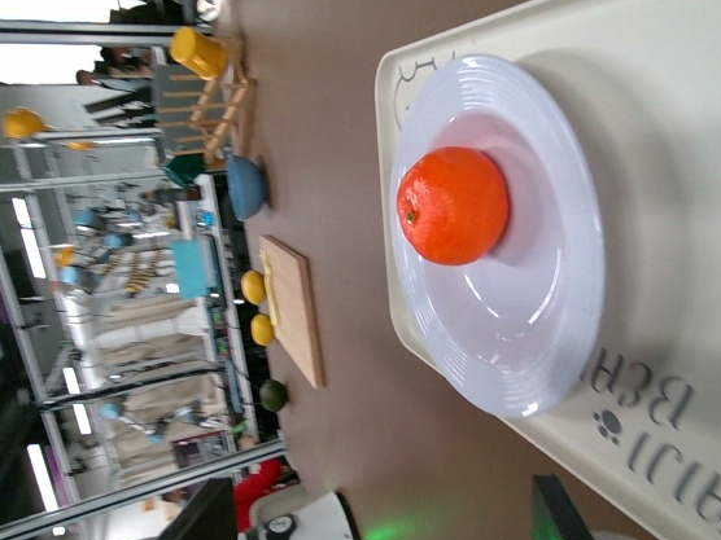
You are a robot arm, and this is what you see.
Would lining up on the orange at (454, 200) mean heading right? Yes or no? yes
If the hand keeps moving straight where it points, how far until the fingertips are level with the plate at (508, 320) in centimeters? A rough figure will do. 20
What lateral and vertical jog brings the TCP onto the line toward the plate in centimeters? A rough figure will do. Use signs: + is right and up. (8, 2)
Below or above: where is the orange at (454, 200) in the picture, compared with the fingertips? above
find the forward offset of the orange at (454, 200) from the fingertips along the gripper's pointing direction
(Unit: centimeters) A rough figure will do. 14
